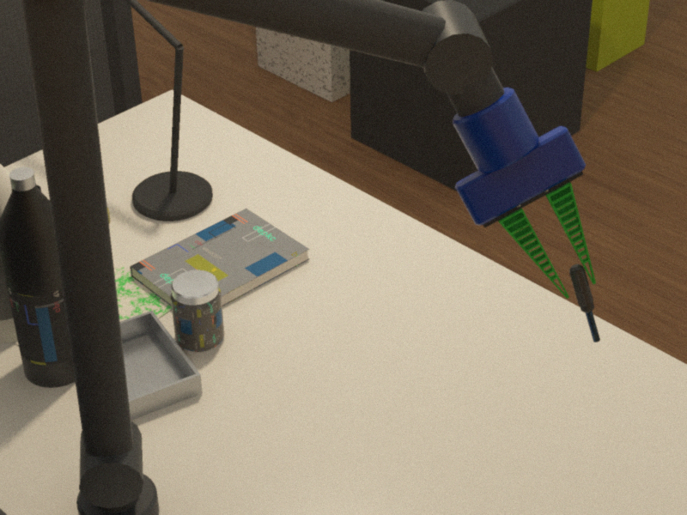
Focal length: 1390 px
Q1. By how much does the camera's distance to the tray @ (155,366) exceed its distance to the screwdriver @ (584,297)? A rough figure will do. Say it as you would aloud.
A1. thirty-two centimetres

Q2. In the actual world, the bottle @ (34,283) is how far from the book @ (225,254)? A rough figure will do. Say it as you would aloud.
A2. thirty-eight centimetres

Q3. Quick one: pixel (245,64) or the book @ (225,254), which is farther out from the camera?
A3. pixel (245,64)

